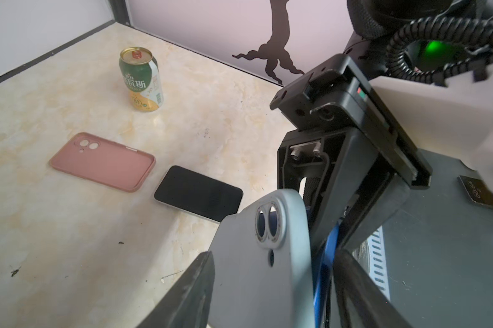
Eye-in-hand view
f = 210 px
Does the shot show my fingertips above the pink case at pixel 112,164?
No.

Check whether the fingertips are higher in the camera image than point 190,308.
Yes.

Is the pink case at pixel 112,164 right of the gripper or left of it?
For the pink case, it's left.

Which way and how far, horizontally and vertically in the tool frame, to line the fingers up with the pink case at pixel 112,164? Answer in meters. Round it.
It's 0.29m left and 0.12m down in the gripper's frame.

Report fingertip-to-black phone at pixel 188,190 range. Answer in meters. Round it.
Around 0.33m, I'd say.

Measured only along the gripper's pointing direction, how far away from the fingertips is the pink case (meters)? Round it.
0.27m from the fingertips.

